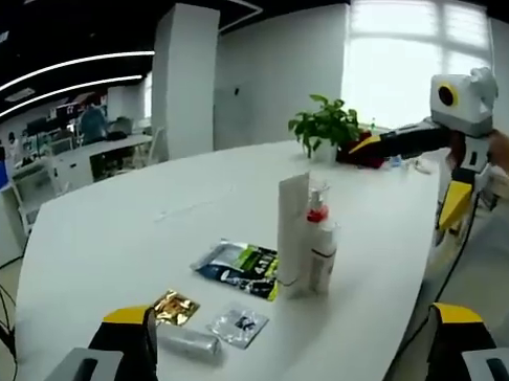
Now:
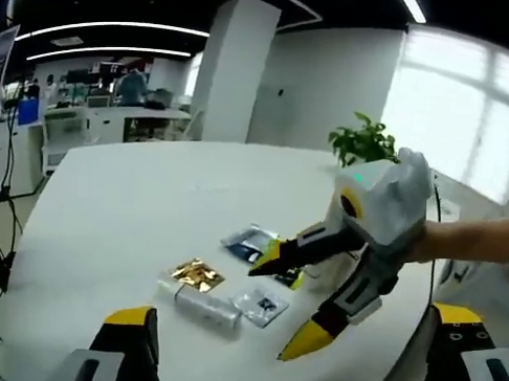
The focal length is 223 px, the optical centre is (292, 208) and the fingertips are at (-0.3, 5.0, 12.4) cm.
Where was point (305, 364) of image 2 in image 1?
[296, 377]
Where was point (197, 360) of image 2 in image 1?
out of view
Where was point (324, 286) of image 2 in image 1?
[302, 289]
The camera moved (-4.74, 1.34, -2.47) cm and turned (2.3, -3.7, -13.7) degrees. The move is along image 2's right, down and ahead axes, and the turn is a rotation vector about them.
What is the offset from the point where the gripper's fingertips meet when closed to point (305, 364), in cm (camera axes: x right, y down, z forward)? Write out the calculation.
Match in image 1: (296, 377)
Lens distortion: too large to triangulate
Depth by eye ≈ 21.8 cm
Right of the camera ≈ 1.5 cm
Down from the camera ≈ 18.7 cm
Offset = (right, down, depth) - fingertips = (1.5, 18.7, 21.8) - (-0.3, 5.0, 12.4) = (1.8, 13.7, 9.4) cm
Between the fingers? no
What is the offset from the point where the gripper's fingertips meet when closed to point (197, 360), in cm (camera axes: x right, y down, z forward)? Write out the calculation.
Match in image 1: out of view, so can't triangulate
Depth by eye ≈ 18.6 cm
Right of the camera ≈ -10.5 cm
Down from the camera ≈ 16.8 cm
Offset = (right, down, depth) - fingertips = (-10.5, 16.8, 18.6) - (-0.3, 5.0, 12.4) = (-10.2, 11.8, 6.2) cm
Between the fingers? no
